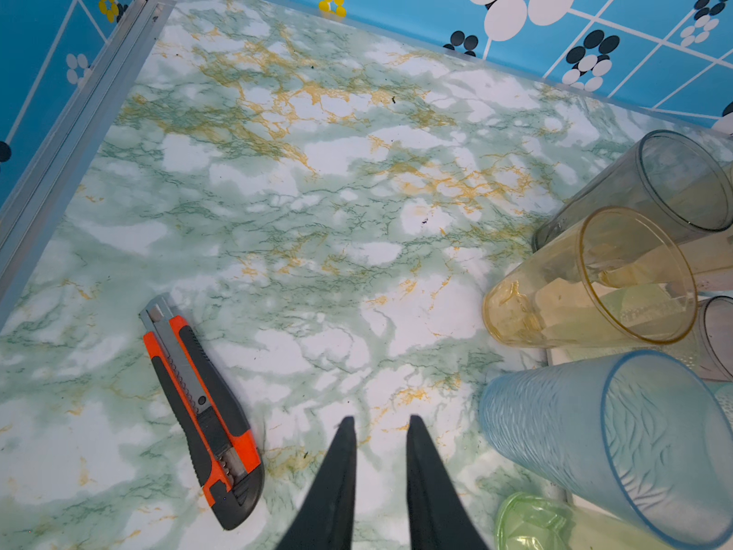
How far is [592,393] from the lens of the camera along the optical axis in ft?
0.526

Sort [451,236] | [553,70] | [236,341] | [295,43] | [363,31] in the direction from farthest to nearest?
[553,70] → [363,31] → [295,43] → [451,236] → [236,341]

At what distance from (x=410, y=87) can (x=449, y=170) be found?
0.121 metres

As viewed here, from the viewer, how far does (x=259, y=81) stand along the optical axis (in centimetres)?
34.3

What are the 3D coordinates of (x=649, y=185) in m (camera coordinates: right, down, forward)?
(0.198, -0.058, 0.203)

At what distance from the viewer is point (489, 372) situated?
0.960 ft

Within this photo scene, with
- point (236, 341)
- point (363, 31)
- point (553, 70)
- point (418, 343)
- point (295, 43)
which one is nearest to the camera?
point (236, 341)

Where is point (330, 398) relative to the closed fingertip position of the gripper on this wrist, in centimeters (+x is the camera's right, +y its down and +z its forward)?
(-3.2, 5.1, 16.8)

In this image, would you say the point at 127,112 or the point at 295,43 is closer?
the point at 127,112

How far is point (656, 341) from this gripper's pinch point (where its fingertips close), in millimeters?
173

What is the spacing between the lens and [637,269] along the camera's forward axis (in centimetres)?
21.3

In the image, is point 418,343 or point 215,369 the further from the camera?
point 418,343

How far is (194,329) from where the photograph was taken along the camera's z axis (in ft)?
0.862

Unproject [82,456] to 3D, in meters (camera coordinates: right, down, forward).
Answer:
(-0.194, 0.115, 0.230)

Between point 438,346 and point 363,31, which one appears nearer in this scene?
point 438,346

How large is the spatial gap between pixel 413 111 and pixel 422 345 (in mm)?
263

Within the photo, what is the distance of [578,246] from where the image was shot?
0.177 m

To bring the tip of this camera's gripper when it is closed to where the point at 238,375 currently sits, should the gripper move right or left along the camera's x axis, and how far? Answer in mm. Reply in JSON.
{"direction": "left", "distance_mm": 106}

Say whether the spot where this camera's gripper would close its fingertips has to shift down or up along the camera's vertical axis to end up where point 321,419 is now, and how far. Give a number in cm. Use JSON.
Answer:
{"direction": "down", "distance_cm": 6.3}

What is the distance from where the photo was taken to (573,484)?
0.179 meters

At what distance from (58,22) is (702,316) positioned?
0.668m

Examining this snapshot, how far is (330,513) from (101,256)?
0.985 ft

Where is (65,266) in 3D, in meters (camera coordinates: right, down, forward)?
(-0.242, -0.008, 0.260)

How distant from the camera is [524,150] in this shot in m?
0.381

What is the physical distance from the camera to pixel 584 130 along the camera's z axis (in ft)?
1.344

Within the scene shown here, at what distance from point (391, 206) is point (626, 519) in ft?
0.888

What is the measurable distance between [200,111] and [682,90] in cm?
70.2
